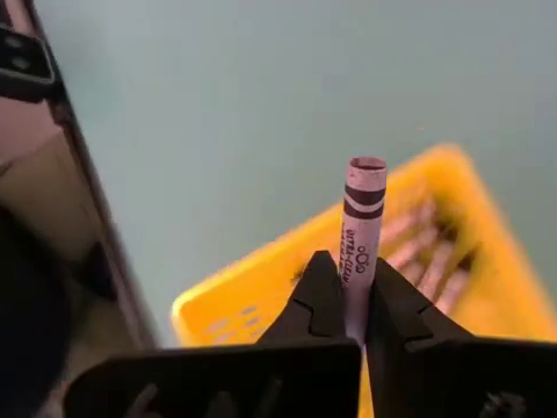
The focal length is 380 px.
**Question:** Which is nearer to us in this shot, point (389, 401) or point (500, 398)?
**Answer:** point (500, 398)

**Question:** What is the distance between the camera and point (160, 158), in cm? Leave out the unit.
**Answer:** 27.0

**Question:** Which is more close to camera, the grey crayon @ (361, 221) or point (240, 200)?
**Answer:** grey crayon @ (361, 221)

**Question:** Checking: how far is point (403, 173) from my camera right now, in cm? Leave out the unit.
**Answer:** 14.3

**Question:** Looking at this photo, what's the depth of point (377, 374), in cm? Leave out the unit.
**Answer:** 7.8

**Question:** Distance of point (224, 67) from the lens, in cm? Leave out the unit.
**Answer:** 24.4

